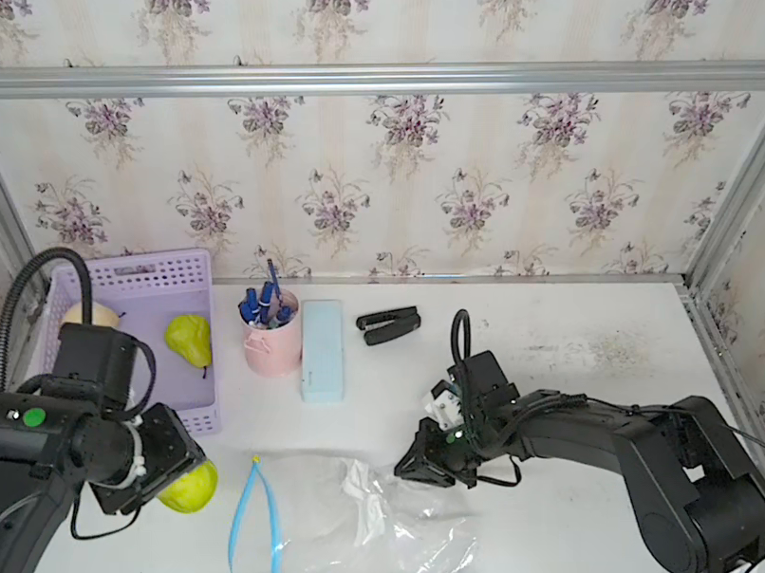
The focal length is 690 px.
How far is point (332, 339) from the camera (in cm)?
111.9
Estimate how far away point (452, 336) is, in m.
0.858
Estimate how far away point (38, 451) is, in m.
0.478
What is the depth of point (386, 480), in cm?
97.9
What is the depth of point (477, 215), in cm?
118.1
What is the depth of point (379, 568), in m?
0.848
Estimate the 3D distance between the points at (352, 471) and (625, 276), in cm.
70.2
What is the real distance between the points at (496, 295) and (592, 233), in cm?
19.5
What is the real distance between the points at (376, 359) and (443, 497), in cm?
27.8
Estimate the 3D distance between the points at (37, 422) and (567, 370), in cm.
84.0
